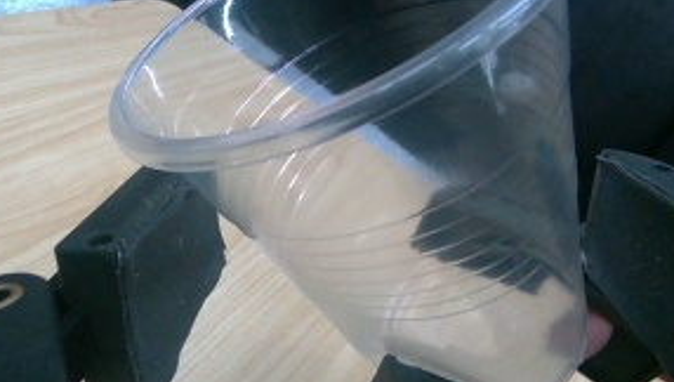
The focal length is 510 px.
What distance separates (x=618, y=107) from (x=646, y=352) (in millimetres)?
963

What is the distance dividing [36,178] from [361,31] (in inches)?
9.60

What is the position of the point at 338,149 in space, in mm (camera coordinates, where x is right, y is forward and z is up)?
(0, 67, 5)

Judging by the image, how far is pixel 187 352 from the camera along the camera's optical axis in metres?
0.242

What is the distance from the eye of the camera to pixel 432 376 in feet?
0.335

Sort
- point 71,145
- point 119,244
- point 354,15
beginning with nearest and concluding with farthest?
point 119,244
point 354,15
point 71,145

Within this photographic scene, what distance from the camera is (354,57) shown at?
113 millimetres

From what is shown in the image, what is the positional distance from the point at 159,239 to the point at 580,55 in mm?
1075

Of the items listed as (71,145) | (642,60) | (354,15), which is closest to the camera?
(354,15)

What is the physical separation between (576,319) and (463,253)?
4.1cm

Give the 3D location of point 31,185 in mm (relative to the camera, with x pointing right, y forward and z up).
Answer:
(-163, 279, 3)

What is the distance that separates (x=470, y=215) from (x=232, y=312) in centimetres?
21.1

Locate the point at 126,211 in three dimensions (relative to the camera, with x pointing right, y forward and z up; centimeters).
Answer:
(-3.0, 7.5, -0.3)

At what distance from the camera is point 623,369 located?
0.490ft

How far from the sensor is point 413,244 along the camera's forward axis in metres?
0.079

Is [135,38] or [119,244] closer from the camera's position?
[119,244]

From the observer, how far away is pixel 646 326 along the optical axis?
0.081 metres

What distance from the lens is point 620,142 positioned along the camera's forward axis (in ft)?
3.222

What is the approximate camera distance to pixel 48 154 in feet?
0.981

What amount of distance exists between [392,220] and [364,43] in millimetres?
51

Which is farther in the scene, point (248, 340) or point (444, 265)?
point (248, 340)

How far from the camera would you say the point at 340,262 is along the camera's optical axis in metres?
0.083

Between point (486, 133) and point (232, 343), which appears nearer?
point (486, 133)
